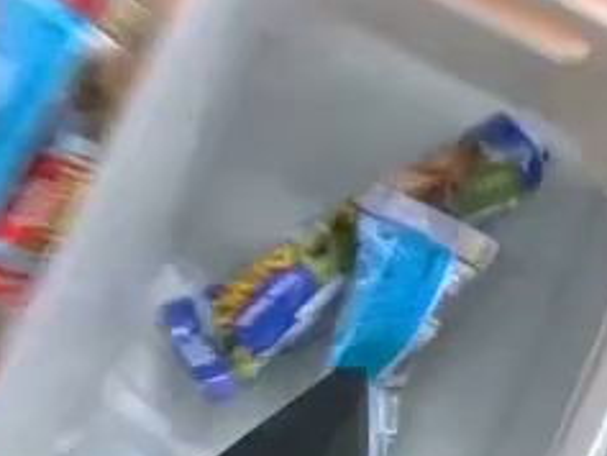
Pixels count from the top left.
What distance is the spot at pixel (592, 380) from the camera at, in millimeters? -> 230 mm
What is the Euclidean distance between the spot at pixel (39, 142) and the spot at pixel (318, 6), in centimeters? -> 9.5 cm
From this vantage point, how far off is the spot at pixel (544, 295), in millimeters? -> 285 mm
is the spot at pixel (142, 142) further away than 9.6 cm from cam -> yes
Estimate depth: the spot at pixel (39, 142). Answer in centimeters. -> 25.3 cm
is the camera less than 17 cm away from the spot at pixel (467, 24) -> no
